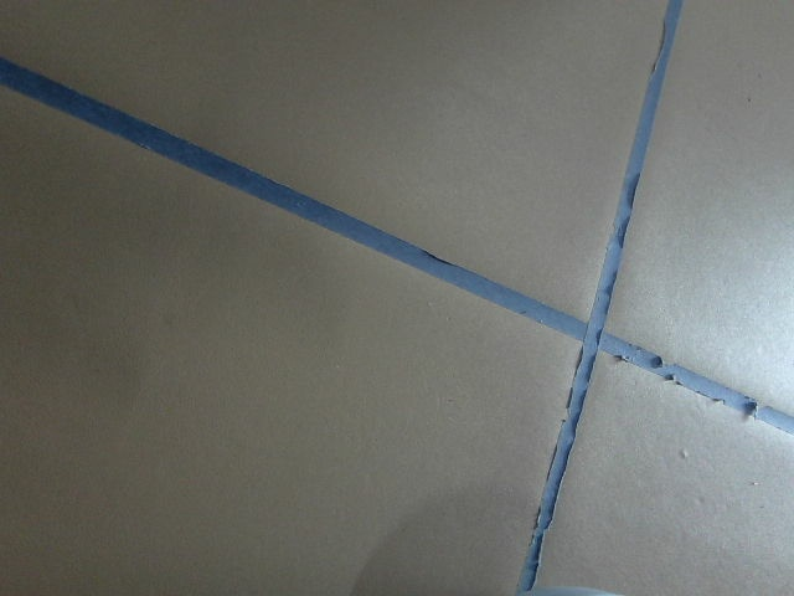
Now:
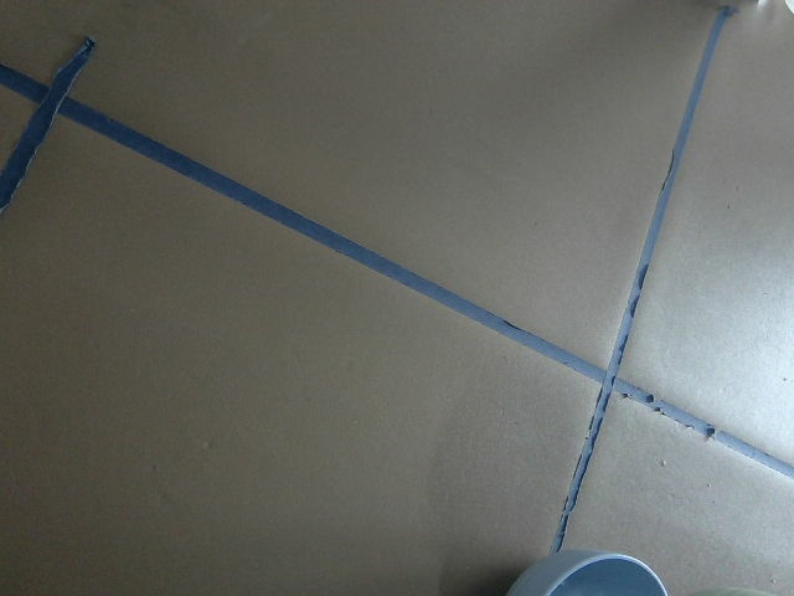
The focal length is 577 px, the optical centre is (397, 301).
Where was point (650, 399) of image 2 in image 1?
[657, 362]
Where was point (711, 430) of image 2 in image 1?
[751, 405]
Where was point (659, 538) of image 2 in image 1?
[685, 562]
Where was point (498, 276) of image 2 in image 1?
[409, 186]
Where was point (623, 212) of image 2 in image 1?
[597, 102]
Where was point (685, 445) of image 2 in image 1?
[714, 427]
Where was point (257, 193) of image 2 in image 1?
out of view
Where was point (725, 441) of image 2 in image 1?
[772, 420]
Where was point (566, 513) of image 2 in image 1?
[539, 532]
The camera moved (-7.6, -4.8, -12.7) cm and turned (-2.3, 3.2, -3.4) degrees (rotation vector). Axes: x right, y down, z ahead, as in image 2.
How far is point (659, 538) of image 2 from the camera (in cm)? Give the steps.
Same point in image 1: (685, 562)
Lens distortion: small
Without the rotation = (685, 562) rotated by (2.3, -3.2, 3.4) degrees = (627, 543)
Parallax in x = 627 - 659 = -32 px
Pixels from centre = 627 - 397 = 230 px
Depth = (focal length × move right - pixels from centre × move ahead) / parallax = (577 × (-7.6) - 230 × (-12.7)) / (-32) = (-4385.2 - (-2921)) / (-32) = -1464.2 / (-32) = 45.8 cm
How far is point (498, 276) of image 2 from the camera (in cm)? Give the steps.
Same point in image 1: (409, 186)
Lens distortion: small
Without the rotation = (409, 186) rotated by (2.3, -3.2, 3.4) degrees = (384, 162)
Parallax in x = 384 - 498 = -114 px
Pixels from centre = 384 - 397 = -13 px
Depth = (focal length × move right - pixels from centre × move ahead) / parallax = (577 × (-7.6) - (-13) × (-12.7)) / (-114) = (-4385.2 - 165.1) / (-114) = -4550.3 / (-114) = 39.9 cm
